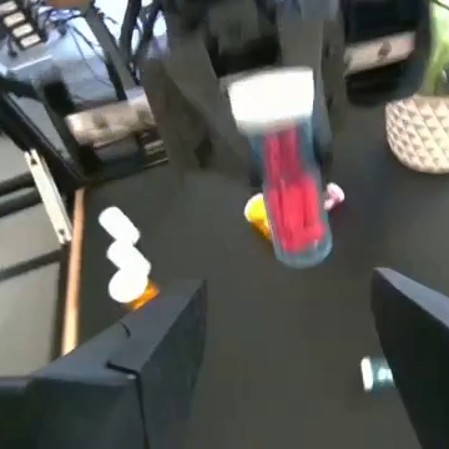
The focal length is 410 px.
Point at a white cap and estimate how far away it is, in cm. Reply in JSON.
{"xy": [117, 225], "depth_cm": 57.1}
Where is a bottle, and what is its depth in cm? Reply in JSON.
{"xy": [272, 94], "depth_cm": 11.6}
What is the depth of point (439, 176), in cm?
54.2
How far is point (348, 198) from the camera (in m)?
0.559
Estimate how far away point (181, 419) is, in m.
0.084
